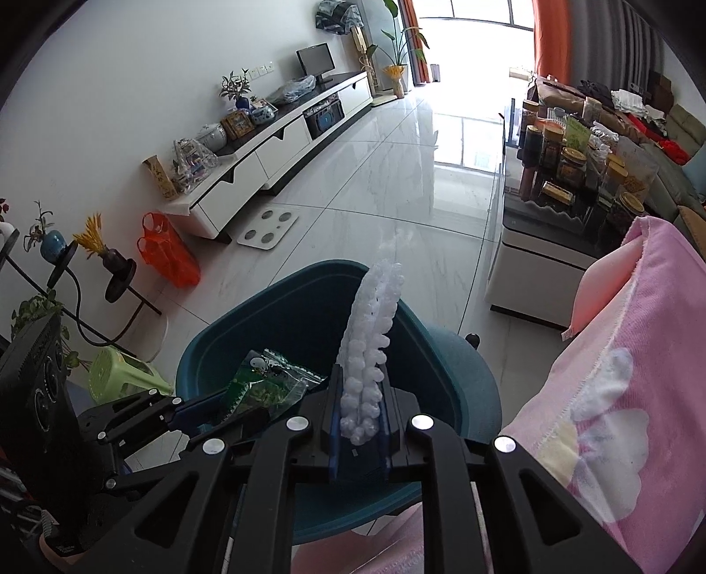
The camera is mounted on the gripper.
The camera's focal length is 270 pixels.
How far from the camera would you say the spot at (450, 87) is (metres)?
2.30 m.
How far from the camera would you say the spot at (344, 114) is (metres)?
1.78 m.
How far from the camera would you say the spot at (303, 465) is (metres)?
0.07 m.
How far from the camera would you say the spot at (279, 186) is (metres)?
1.51 m.
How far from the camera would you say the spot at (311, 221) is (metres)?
1.30 m.
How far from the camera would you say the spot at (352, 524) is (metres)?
0.13 m.
